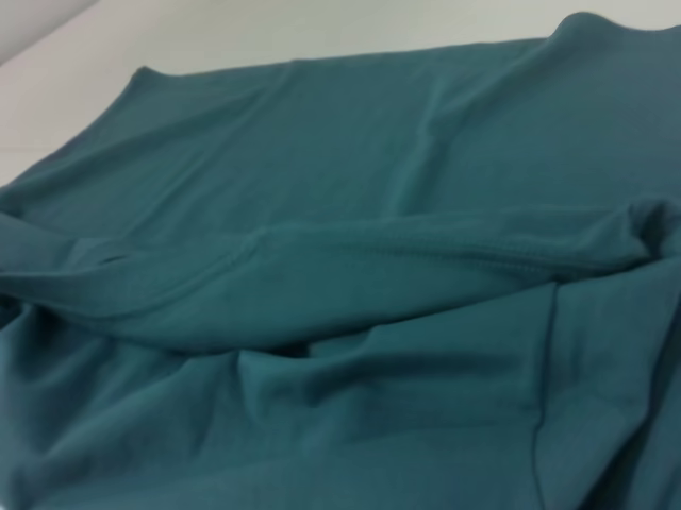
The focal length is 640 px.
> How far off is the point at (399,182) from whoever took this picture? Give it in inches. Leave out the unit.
15.0
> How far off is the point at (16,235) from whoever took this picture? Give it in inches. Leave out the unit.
18.4
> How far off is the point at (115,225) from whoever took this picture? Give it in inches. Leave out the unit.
17.4
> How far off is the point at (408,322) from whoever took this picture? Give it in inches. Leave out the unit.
10.7
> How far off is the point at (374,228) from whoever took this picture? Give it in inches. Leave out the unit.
11.1
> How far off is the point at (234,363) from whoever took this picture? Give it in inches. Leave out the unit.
11.8
